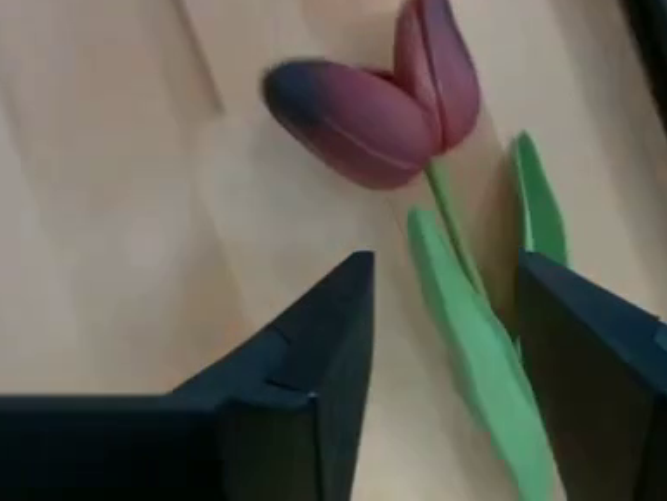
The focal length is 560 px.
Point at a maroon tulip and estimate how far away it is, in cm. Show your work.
Location: (375, 120)
Edges: (305, 144), (467, 52)
Span in pixels = √((467 - 305)² + (144 - 52)²) = 186 px
True span ≈ 4.9 cm
Depth = focal length · true span / span in pixels = 560 · 4.9 / 186 = 14.8 cm
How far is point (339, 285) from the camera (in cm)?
8.7
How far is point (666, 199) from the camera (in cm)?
18.1
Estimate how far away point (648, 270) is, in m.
0.18
